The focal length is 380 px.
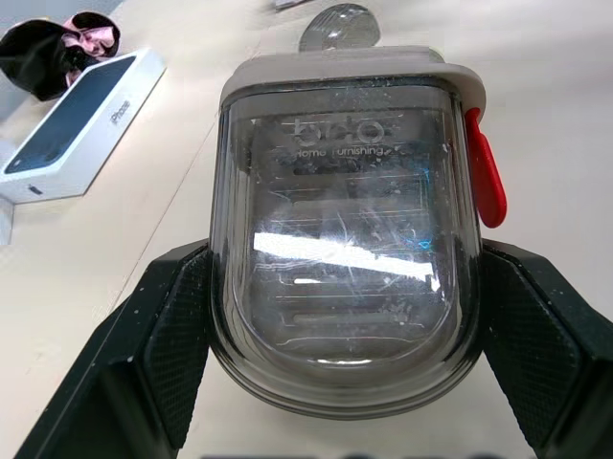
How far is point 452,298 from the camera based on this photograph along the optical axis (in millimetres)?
81

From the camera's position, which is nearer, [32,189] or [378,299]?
[378,299]

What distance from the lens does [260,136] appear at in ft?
0.31

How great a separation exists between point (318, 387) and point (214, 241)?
0.04 m

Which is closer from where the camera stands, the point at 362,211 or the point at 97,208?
the point at 362,211

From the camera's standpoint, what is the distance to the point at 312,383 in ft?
0.26

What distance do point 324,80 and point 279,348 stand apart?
64 mm

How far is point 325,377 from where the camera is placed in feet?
0.26

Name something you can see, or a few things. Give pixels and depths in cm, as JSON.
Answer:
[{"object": "soap case", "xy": [345, 238], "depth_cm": 8.9}, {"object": "red latch", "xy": [487, 177], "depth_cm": 9.6}]

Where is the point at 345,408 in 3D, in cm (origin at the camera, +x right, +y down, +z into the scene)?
(0.8, 3.8, 7.8)

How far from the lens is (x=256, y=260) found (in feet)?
0.29

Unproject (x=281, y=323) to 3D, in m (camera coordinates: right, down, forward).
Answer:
(-0.006, 0.021, 0.083)

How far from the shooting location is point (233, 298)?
0.279 ft

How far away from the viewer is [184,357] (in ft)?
0.24

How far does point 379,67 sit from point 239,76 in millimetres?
37

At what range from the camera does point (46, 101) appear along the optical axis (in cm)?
44.2

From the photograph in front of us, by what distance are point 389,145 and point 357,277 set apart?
0.110 feet
